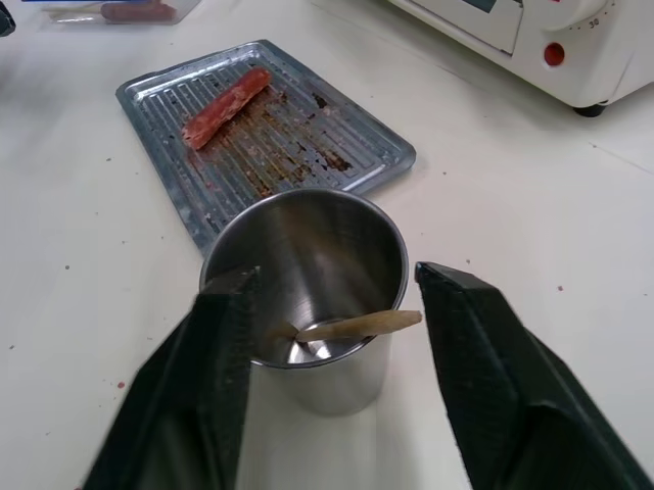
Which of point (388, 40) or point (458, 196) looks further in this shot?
point (388, 40)

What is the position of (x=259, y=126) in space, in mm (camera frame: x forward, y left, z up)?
(310, 48, 91)

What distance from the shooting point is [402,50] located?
1.170 ft

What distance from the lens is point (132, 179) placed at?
0.31m

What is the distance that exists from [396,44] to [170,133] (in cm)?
21.5

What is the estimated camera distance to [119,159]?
12.67 inches

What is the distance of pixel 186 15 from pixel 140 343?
1.256ft

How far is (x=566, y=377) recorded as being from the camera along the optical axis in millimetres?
63

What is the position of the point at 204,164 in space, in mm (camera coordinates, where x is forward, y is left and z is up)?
(291, 84, 57)

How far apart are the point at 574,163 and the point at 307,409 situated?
8.63 inches

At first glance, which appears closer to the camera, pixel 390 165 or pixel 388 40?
pixel 390 165

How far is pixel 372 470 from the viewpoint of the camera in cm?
16.4

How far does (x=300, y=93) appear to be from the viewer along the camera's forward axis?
1.087 ft

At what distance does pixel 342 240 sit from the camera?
0.16 metres

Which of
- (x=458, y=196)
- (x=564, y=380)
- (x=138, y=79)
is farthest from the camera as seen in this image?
(x=138, y=79)

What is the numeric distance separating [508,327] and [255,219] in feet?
0.34

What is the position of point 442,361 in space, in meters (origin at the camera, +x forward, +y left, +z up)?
(0.085, -0.026, -0.025)

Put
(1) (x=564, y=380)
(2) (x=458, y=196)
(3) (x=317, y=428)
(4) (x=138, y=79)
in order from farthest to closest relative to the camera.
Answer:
(4) (x=138, y=79) > (2) (x=458, y=196) > (3) (x=317, y=428) > (1) (x=564, y=380)

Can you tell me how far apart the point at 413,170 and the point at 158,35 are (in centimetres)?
35.0

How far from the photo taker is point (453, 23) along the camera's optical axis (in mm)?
300

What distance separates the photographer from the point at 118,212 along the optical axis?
28.5 cm

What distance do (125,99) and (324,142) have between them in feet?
0.61

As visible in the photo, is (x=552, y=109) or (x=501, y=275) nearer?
(x=501, y=275)
